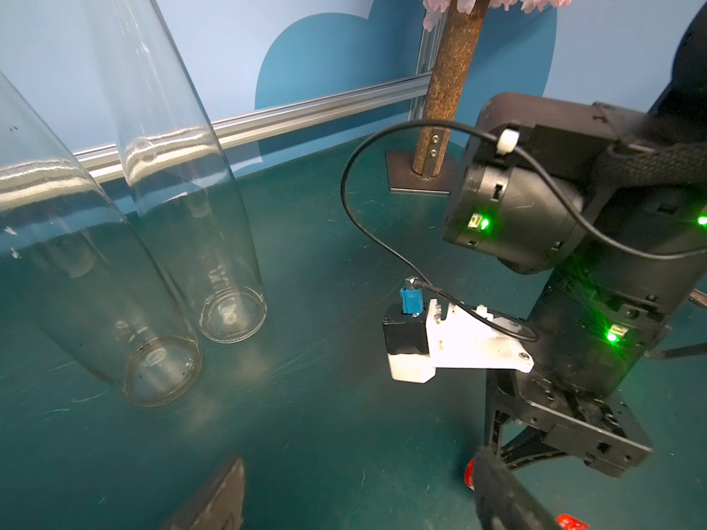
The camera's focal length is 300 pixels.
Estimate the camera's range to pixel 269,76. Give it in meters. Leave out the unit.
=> 0.502
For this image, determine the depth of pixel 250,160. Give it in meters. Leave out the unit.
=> 0.525
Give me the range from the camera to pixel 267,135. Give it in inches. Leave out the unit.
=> 19.4
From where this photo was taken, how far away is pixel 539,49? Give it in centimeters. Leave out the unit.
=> 55.6
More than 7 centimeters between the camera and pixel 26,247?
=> Yes
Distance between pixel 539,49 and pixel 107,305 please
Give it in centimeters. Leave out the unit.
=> 72.2
